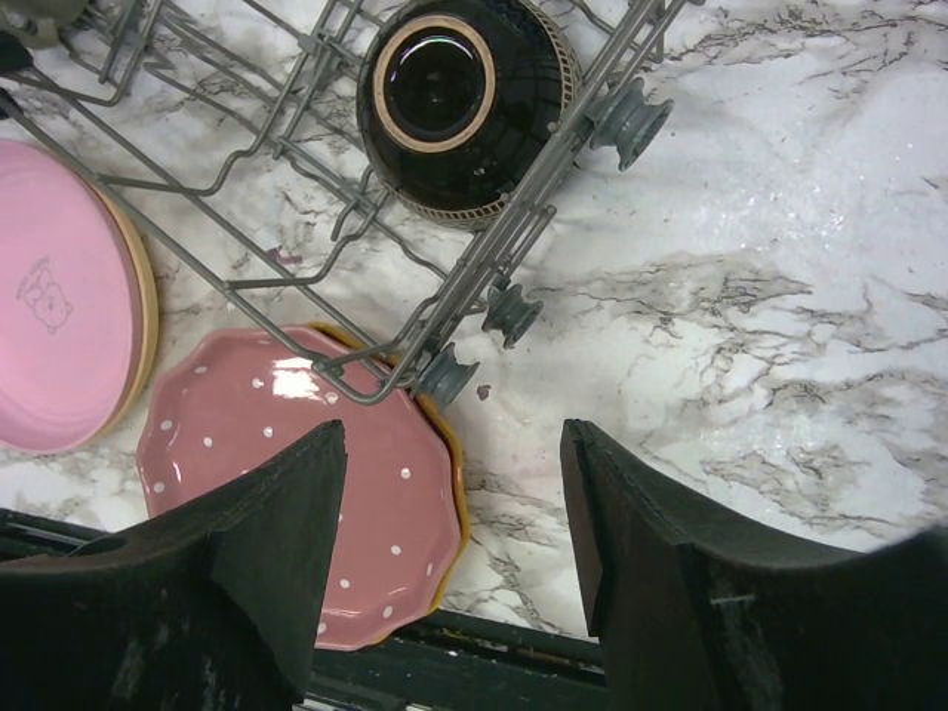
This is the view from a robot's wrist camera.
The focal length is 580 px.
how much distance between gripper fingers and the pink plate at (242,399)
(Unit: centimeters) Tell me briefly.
The pink plate at (242,399) is located 22.5 cm from the end effector's fingertips.
